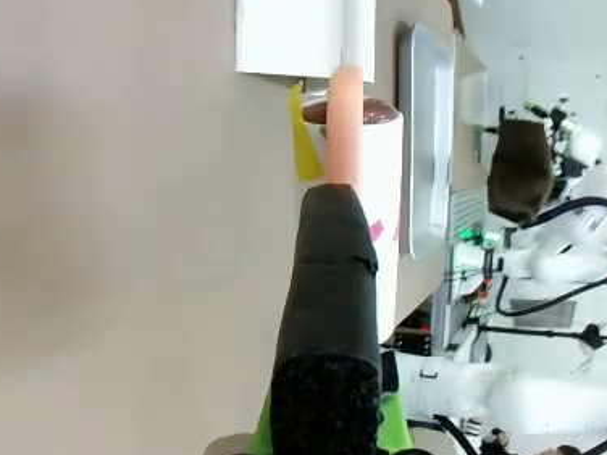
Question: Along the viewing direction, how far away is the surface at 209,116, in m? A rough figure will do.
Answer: 0.41 m.

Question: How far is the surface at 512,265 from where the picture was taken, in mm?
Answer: 2170 mm.

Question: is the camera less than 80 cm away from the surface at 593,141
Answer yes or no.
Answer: No.

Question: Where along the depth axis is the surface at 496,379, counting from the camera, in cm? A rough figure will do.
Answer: 105 cm.

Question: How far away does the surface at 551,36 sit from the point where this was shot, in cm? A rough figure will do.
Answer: 365 cm.

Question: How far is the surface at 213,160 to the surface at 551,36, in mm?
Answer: 3891 mm.

